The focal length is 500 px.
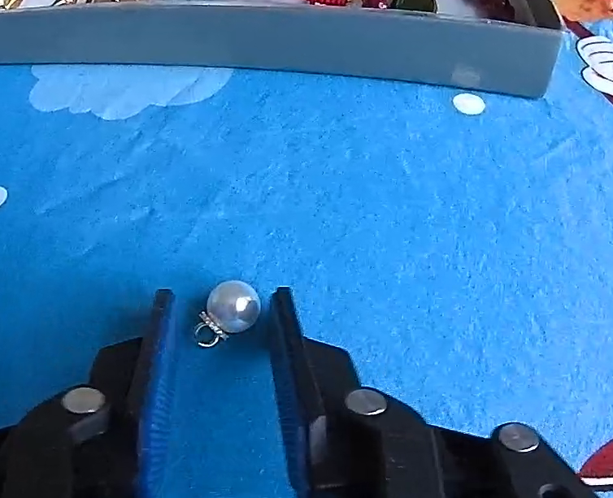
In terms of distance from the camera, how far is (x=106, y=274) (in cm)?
14.4

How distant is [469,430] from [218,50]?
0.537ft

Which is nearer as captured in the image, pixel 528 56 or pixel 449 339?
pixel 449 339

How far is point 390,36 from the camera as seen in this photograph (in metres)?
0.171

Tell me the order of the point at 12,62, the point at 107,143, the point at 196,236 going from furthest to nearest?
the point at 12,62, the point at 107,143, the point at 196,236

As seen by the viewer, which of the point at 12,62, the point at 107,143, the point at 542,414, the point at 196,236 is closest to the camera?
the point at 542,414

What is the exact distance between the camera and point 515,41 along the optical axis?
0.162m

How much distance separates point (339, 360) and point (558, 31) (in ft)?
0.472

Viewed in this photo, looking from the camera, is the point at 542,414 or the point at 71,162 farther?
the point at 71,162

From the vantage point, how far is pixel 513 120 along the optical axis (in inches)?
7.02

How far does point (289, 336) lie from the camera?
10.4 cm

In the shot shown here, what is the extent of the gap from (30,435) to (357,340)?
8.8cm

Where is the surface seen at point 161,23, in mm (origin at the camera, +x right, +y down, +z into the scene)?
(-56, -89, 178)

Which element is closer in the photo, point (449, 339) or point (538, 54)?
point (449, 339)

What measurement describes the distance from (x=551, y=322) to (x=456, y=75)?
0.101 m

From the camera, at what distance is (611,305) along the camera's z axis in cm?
13.5

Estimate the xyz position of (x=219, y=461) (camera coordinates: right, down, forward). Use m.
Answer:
(-0.019, 0.053, 0.115)

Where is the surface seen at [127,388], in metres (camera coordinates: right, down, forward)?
(-0.031, 0.026, 0.083)

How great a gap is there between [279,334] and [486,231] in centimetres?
7.9

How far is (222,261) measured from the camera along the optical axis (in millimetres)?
146

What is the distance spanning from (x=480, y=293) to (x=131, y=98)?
0.491ft

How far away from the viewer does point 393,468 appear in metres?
0.068

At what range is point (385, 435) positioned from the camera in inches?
2.95
